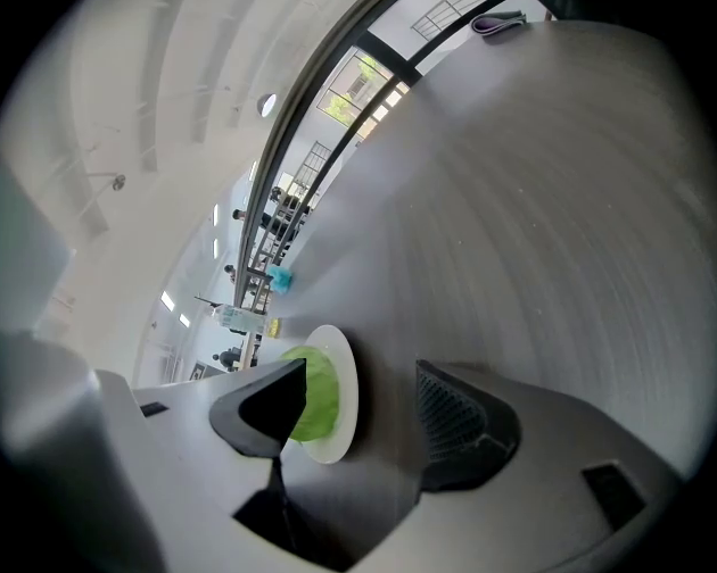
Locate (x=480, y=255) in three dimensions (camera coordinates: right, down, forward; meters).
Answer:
(0.073, -0.018, 0.090)

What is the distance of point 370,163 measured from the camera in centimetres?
28.9

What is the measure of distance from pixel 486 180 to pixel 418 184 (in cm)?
7.4

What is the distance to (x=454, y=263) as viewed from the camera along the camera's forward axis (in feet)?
0.339

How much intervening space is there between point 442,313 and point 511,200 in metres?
0.084

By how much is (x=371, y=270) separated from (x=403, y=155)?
170mm

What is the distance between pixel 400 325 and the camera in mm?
126

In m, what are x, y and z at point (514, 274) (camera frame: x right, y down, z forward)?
(0.081, -0.006, 0.071)

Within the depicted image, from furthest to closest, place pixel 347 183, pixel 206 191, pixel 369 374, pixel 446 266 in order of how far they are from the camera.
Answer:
pixel 206 191 > pixel 347 183 > pixel 369 374 > pixel 446 266

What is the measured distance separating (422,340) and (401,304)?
35mm

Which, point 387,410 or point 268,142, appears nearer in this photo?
point 387,410

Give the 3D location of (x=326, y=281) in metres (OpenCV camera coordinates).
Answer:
(-0.052, -0.008, 0.275)

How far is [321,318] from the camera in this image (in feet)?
0.812

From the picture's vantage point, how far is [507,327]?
0.068 m

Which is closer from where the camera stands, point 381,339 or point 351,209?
point 381,339

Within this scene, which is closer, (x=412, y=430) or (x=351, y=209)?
(x=412, y=430)

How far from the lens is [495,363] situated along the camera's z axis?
6.8 centimetres

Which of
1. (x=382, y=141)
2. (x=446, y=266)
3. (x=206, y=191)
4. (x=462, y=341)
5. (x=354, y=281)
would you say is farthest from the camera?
(x=206, y=191)

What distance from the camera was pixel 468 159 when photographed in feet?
0.359

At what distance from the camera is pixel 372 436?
109 millimetres

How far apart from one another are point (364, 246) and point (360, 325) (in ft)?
0.315

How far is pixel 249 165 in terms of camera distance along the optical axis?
3202 mm

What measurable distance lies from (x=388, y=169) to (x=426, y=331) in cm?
22.7
